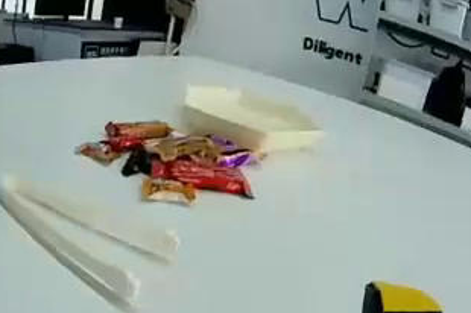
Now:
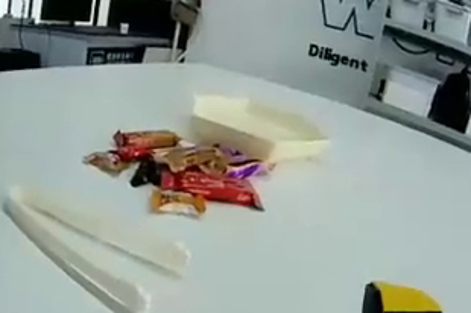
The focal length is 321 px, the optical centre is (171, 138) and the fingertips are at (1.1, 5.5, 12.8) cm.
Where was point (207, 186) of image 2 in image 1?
[197, 174]
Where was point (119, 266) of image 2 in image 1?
[110, 254]
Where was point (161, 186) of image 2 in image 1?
[152, 174]
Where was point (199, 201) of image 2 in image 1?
[189, 189]
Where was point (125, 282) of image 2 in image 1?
[117, 269]
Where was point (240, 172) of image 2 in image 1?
[231, 161]
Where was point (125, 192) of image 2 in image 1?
[116, 181]
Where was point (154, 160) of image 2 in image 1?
[145, 150]
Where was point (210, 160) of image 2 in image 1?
[201, 149]
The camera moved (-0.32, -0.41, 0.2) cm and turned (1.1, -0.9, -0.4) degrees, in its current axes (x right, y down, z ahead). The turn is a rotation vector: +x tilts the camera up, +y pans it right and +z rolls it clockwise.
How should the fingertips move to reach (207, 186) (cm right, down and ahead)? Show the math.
Match in image 1: (197, 174)
Lens distortion: small
Corrected for the turn = (197, 174) rotated by (-1.1, 0.9, 0.4) degrees = (202, 181)
Disparity in x = 202 - 207 = -5 px, too small to triangulate
Depth: about 27.2 cm
Right of the camera = (x - centre x) * depth / focal length = (207 - 171) * 27.2 / 321 = 3.1 cm
Down from the camera = (y - centre y) * depth / focal length = (186 - 138) * 27.2 / 321 = 4.1 cm
From the fingertips = (right, down, depth) - fingertips = (3.1, 4.1, 27.2) - (1.1, 5.5, 12.8) = (2.0, -1.4, 14.4) cm
Between the fingers? no
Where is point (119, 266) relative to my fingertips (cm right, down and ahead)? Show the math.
Match in image 1: (110, 254)
Lens distortion: small
Corrected for the turn = (110, 254) rotated by (-1.1, 0.9, 0.4) degrees = (114, 260)
Disparity in y = 260 - 266 = -6 px, too small to triangulate
Depth: about 18.4 cm
Right of the camera: about -3.2 cm
Down from the camera: about 7.9 cm
From the fingertips = (right, down, depth) - fingertips = (-3.2, 7.9, 18.4) - (1.1, 5.5, 12.8) = (-4.3, 2.4, 5.6) cm
Between the fingers? no
